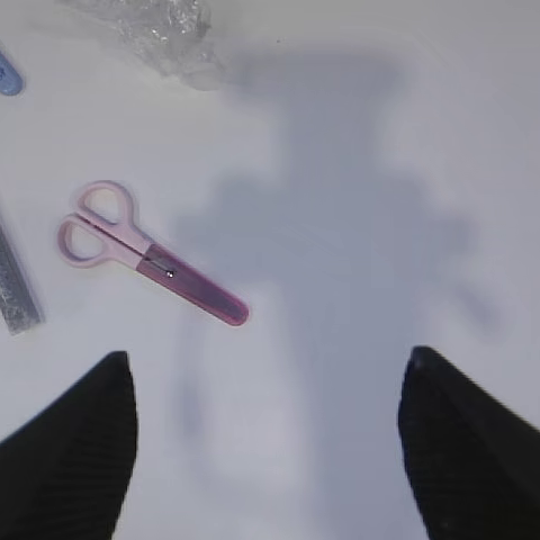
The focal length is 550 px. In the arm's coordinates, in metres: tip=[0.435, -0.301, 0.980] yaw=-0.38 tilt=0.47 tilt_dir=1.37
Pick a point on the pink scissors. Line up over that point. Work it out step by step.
Pink scissors: pixel (126, 246)
Spot straight below the gripper: (288, 305)
Offset right in the image ~ -0.094 m
Offset up in the image ~ 0.035 m
Image right, in the arm's axes = (cos(yaw), sin(yaw)) = (cos(-0.38), sin(-0.38)) = (0.929, -0.371)
Image up, in the arm's axes = (-sin(yaw), cos(yaw)) = (0.371, 0.929)
Move = offset right * image right + offset up * image up = -0.094 * (0.929, -0.371) + 0.035 * (0.371, 0.929) = (-0.074, 0.067) m
New position = tip + move = (0.435, -0.301) + (-0.074, 0.067) = (0.361, -0.234) m
Length of the move = sqrt((-0.074)**2 + 0.067**2) = 0.100 m
Already lined up (within 0.02 m)? 0.100 >= 0.02, so no
